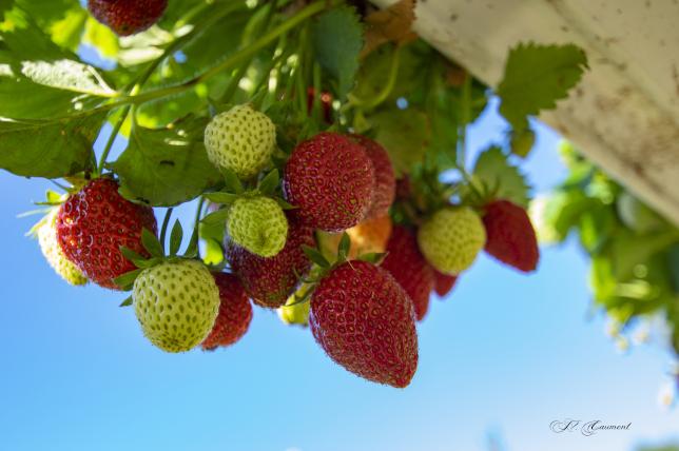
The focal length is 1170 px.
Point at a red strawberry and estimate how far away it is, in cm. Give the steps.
Position in the image: (366, 322)
Endpoints: (331, 271), (407, 385)
Apparent size = sqrt((407 - 331)^2 + (385 - 271)^2) = 137 px
Real size ≈ 4.5 cm
Distance = focal length * real size / apparent size = 1170 * 4.5 / 137 = 38.4 cm
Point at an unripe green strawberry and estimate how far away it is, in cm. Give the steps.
Position in the image: (176, 304)
Endpoints: (176, 260), (176, 351)
Apparent size = 351 - 260 = 91 px
Real size ≈ 2.9 cm
Distance = focal length * real size / apparent size = 1170 * 2.9 / 91 = 37.3 cm
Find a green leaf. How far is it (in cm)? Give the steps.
Position in the image: (166, 164)
Endpoints: (120, 178), (206, 153)
Apparent size = sqrt((206 - 120)^2 + (178 - 153)^2) = 90 px
Real size ≈ 3.0 cm
Distance = focal length * real size / apparent size = 1170 * 3.0 / 90 = 39.0 cm
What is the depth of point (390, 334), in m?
0.38
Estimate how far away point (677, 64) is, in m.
0.44
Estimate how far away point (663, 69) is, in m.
0.45
